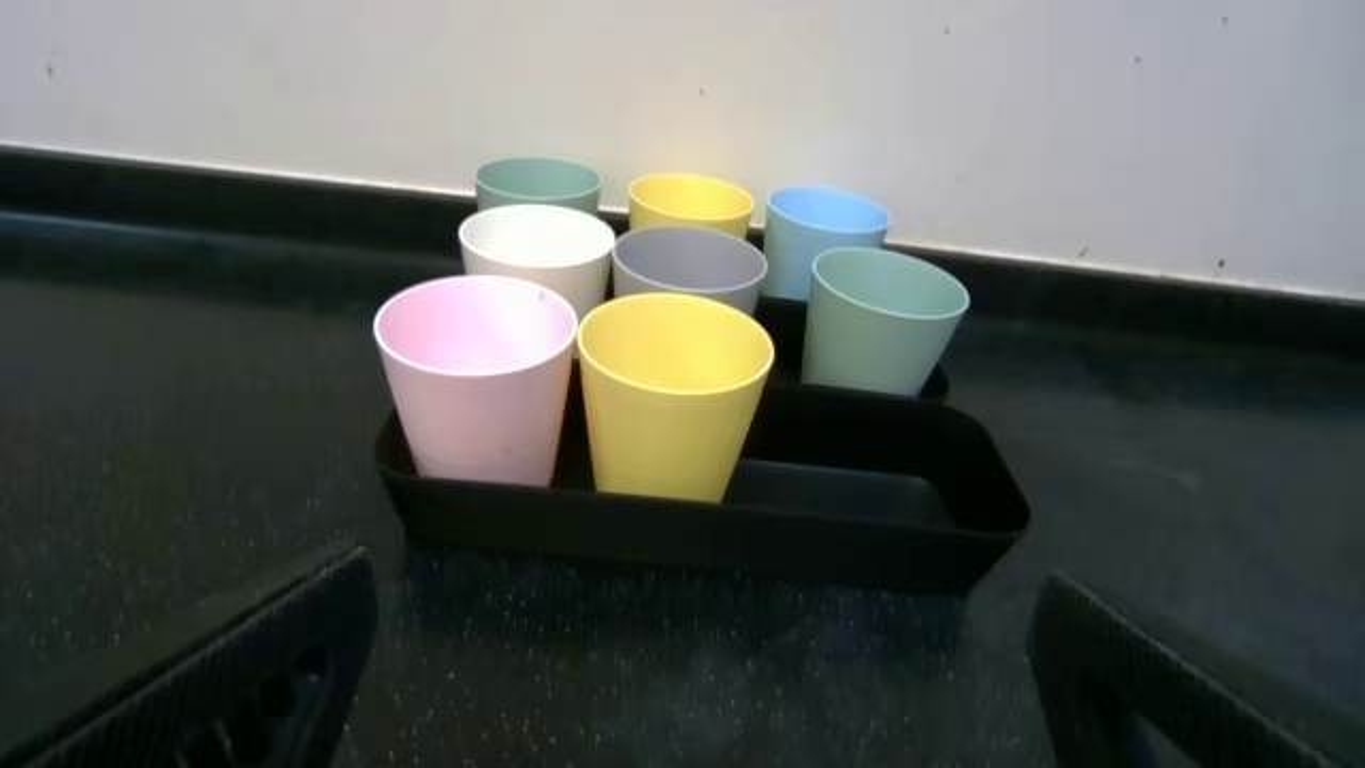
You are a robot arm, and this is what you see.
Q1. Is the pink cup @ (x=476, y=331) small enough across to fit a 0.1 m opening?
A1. Yes.

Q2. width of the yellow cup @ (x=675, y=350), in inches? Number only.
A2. 2.5

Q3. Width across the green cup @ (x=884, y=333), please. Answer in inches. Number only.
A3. 2.6

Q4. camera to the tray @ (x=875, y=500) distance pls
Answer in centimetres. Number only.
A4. 33.6

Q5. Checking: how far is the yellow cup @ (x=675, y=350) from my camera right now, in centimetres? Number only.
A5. 29.4

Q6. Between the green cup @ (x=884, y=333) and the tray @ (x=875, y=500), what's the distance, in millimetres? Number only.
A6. 82

